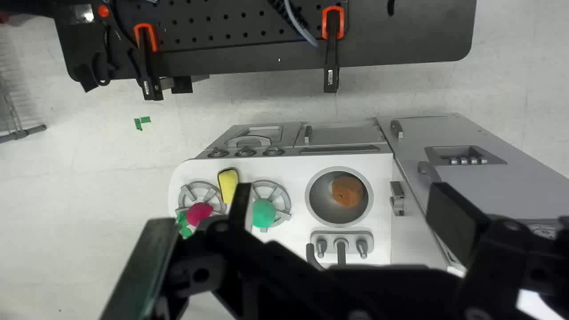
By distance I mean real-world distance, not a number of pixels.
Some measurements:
Going straight from pixel (410, 96) to pixel (307, 21) covers 0.784 m.
In the comparison between pixel (108, 126) and the black pegboard table located at (200, 31), the closer to the camera is the black pegboard table located at (200, 31).
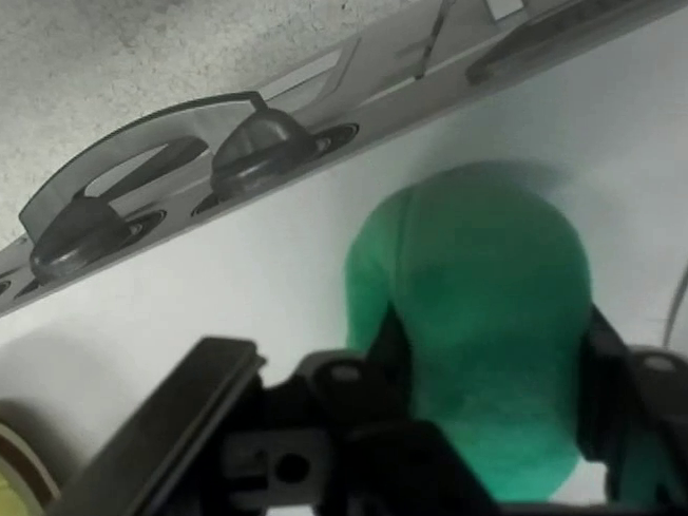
Going straight from the toy located at (475, 284) to pixel (106, 46) covers 0.608 m.
In the comparison between the toy located at (475, 284) and pixel (139, 182), the closer to the camera is the toy located at (475, 284).
